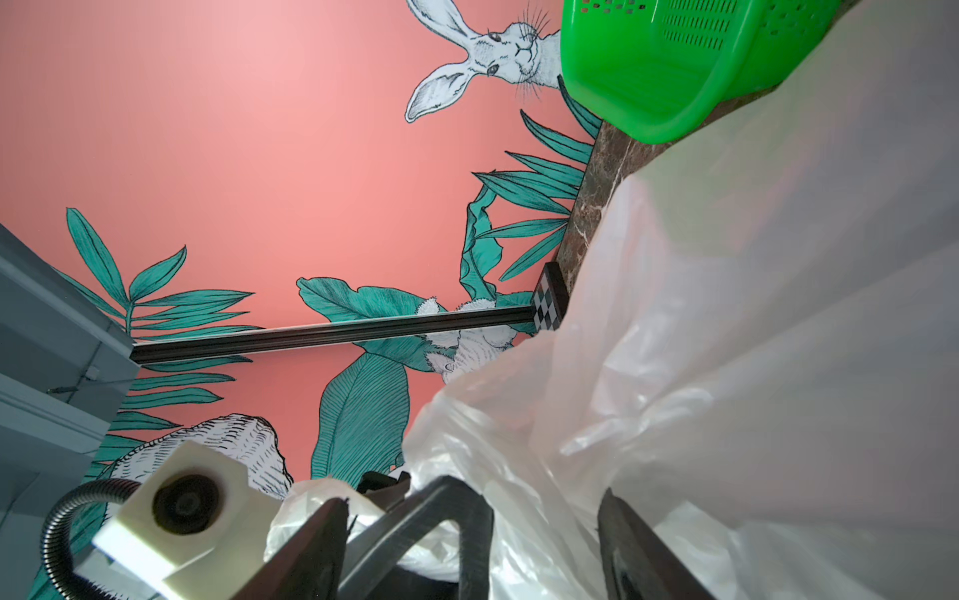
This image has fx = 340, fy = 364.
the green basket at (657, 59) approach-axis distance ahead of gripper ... 37 centimetres
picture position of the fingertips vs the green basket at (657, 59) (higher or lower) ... lower
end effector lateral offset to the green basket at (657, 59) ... 19 centimetres right
